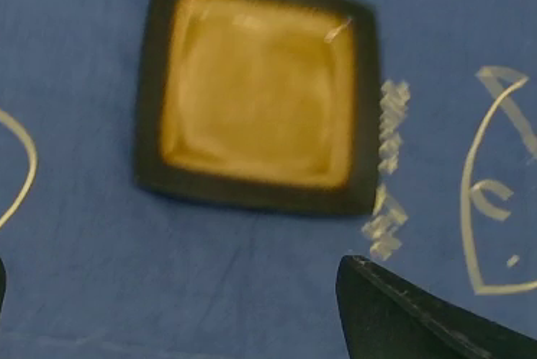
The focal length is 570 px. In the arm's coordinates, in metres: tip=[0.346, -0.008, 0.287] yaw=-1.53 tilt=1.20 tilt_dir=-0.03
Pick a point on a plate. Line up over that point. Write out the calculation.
Plate: at (259, 88)
Going straight down, the gripper lands at: (114, 338)
Error right in the image: about 0.107 m
Error up in the image: about 0.201 m
Image right, in the arm's axes = (cos(yaw), sin(yaw)) = (cos(-1.53), sin(-1.53)) = (0.041, -0.999)
Image up, in the arm's axes = (-sin(yaw), cos(yaw)) = (0.999, 0.041)
Move = error right * image right + error up * image up = 0.107 * (0.041, -0.999) + 0.201 * (0.999, 0.041) = (0.205, -0.099) m
New position = tip + move = (0.346, -0.008) + (0.205, -0.099) = (0.551, -0.107) m
Length of the move = sqrt(0.205^2 + (-0.099)^2) = 0.228 m
Lined up before the move (within 0.02 m)? 0.228 >= 0.02, so no
